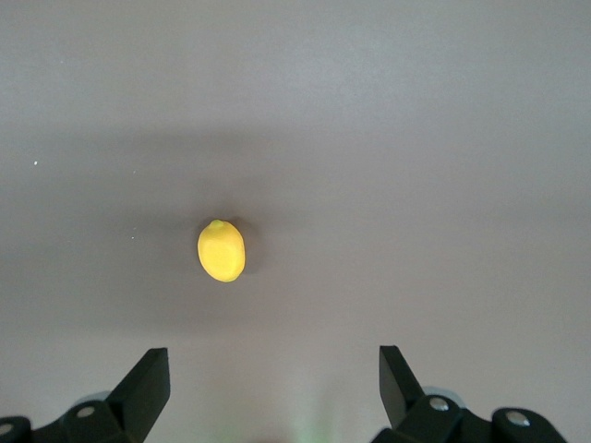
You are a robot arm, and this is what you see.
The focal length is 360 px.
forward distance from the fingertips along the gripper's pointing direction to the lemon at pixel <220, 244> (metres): 0.318
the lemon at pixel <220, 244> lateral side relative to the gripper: left
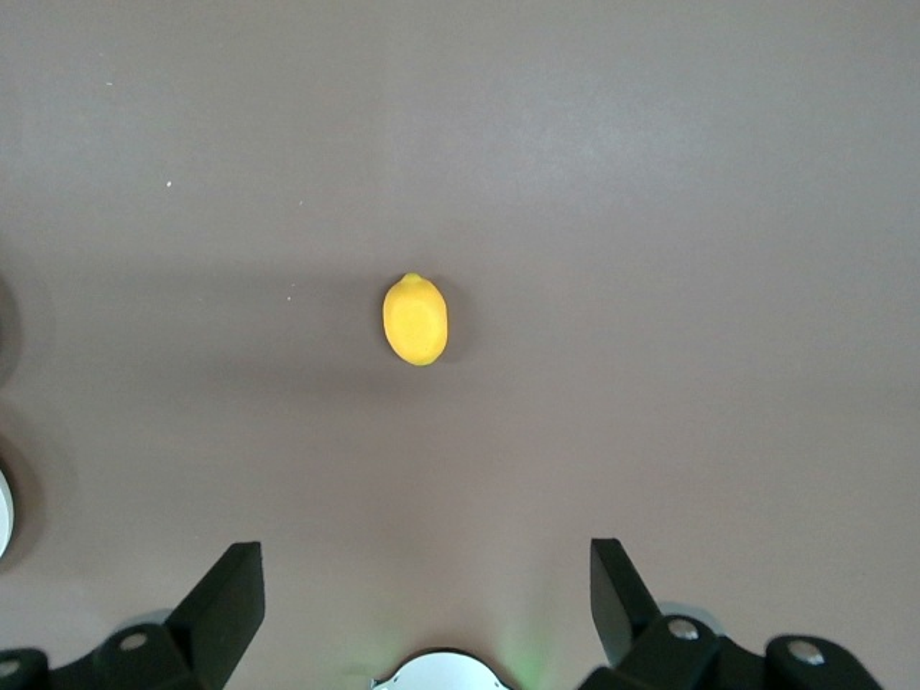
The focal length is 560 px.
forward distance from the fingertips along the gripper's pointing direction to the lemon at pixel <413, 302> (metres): 0.370
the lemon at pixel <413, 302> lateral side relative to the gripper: left
